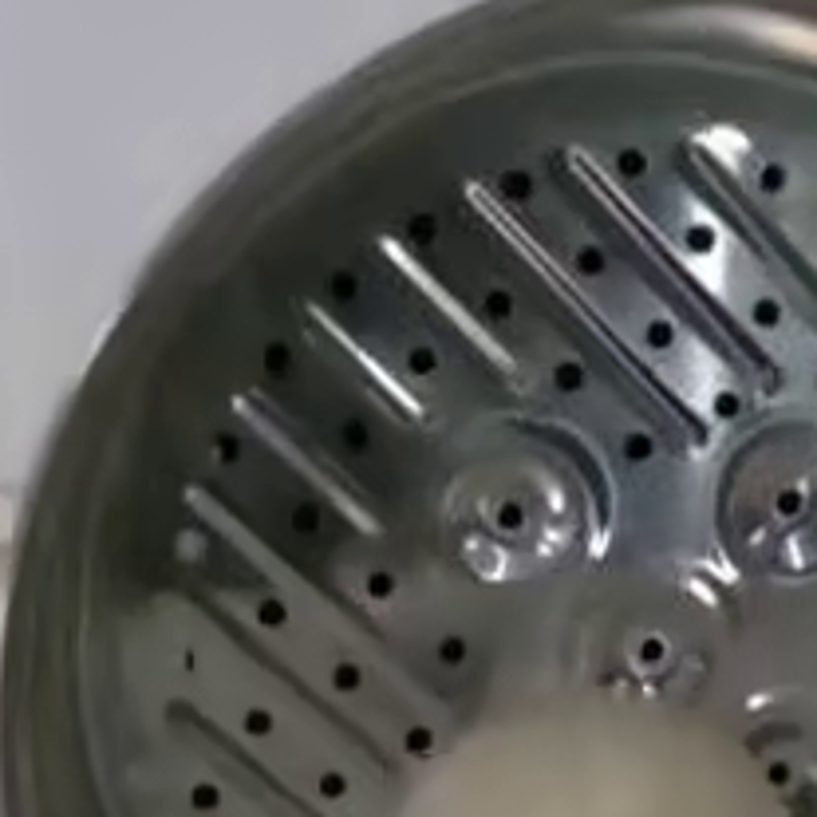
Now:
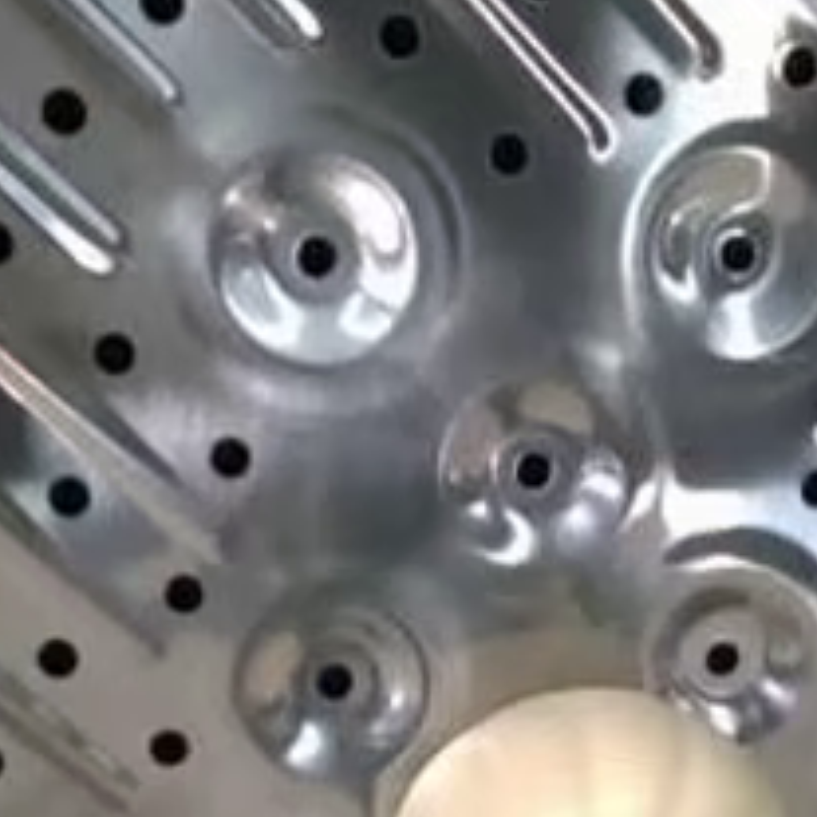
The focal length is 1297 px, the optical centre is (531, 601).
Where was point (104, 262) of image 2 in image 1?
[375, 527]
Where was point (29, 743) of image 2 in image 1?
out of view
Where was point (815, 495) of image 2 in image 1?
out of view
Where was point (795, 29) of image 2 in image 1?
out of view
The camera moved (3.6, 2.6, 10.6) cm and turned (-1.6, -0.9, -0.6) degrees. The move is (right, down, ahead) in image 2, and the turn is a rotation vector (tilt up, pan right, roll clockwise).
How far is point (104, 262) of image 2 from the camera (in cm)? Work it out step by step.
Match in image 1: (375, 527)
Lens distortion: small
Corrected for the turn = (375, 527) rotated by (1.6, 0.9, 0.6) degrees = (396, 489)
Shift in x = 396 − 104 = 292 px
Pixels from centre = 396 − 531 = -135 px
Depth = (focal length × move right − pixels from centre × move ahead) ÷ shift = (1297 × 3.6 − (-135) × 10.6) ÷ 292 = (4669.2 − (-1431)) ÷ 292 = 6100.2 ÷ 292 = 20.9 cm
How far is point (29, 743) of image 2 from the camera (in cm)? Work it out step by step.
Match in image 1: out of view, so can't triangulate
Estimated depth ≈ 22.0 cm
